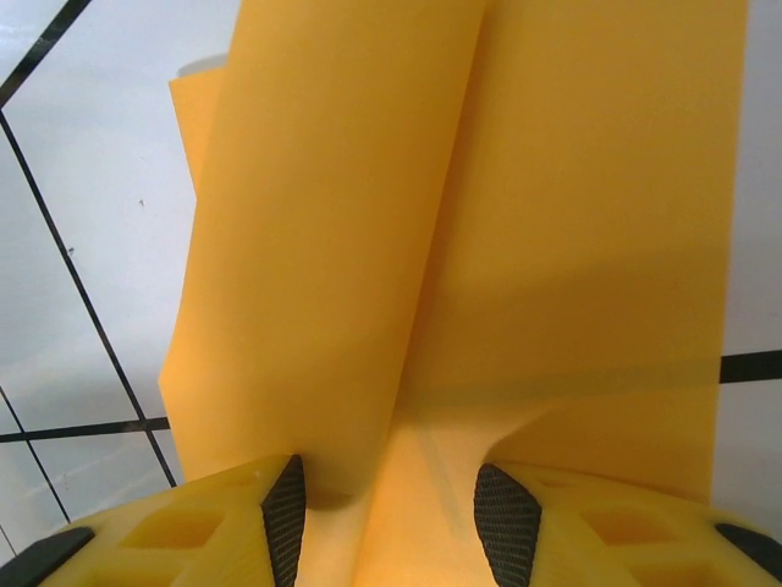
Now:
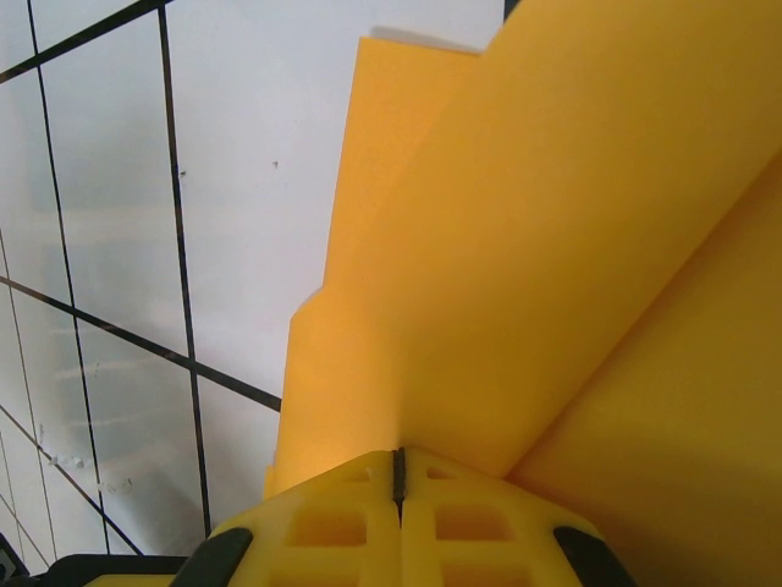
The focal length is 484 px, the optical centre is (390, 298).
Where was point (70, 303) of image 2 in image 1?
[19, 431]
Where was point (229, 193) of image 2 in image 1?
[114, 247]
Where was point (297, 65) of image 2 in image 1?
[125, 109]
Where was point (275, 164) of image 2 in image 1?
[141, 203]
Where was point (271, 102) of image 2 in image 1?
[117, 150]
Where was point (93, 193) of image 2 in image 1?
[1, 310]
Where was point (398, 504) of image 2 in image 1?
on the gripper
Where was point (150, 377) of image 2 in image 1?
[114, 458]
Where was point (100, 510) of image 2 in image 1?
out of view
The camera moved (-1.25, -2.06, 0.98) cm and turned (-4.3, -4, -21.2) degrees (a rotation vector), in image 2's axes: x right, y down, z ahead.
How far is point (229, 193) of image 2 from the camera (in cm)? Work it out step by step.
In image 1: (114, 247)
Lens distortion: small
With the camera's turn undone = (114, 247) rotated by (4.3, 4, 21.2) degrees = (194, 124)
Shift in y = 124 - 193 = -69 px
Pixels from centre = 124 - 298 = -174 px
Depth = (focal length * move down - pixels from centre * move ahead) / shift = (484 * (-2.06) - (-174) * 0.98) / (-69) = (-997.04 - (-170.52)) / (-69) = -826.52 / (-69) = 12.0 cm
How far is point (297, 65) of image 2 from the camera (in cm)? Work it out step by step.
In image 1: (125, 109)
Lens distortion: small
With the camera's turn undone = (125, 109) rotated by (4.3, 4, 21.2) degrees = (250, -6)
Shift in y = -6 - 65 = -71 px
Pixels from centre = -6 - 298 = -304 px
Depth = (focal length * move down - pixels from centre * move ahead) / shift = (484 * (-2.06) - (-304) * 0.98) / (-71) = (-997.04 - (-297.92)) / (-71) = -699.12 / (-71) = 9.8 cm
